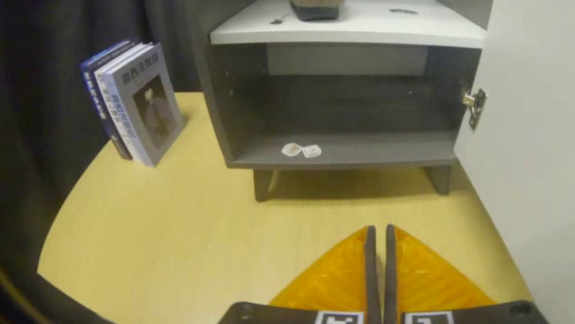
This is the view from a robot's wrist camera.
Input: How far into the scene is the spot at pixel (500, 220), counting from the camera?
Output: 27.1cm
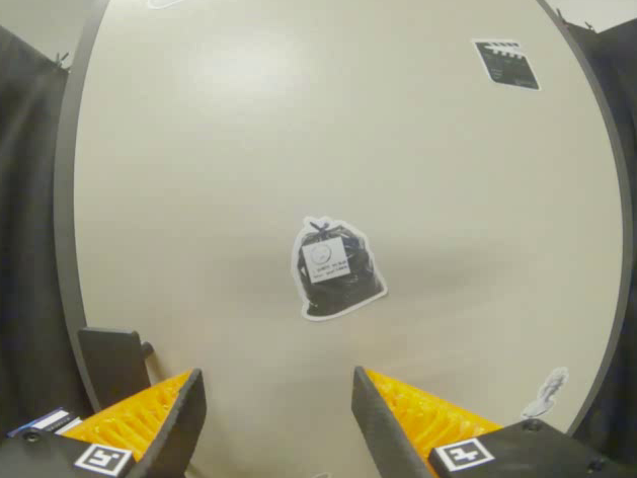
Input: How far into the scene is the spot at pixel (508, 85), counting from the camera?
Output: 19.0cm
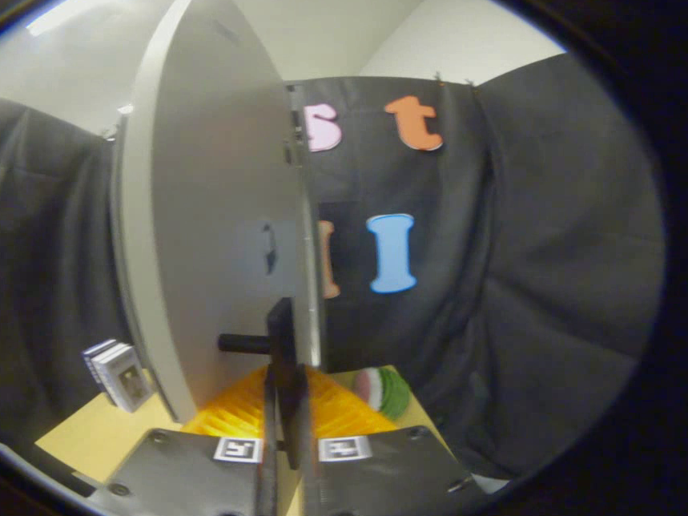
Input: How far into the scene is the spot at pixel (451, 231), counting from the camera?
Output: 81.6cm
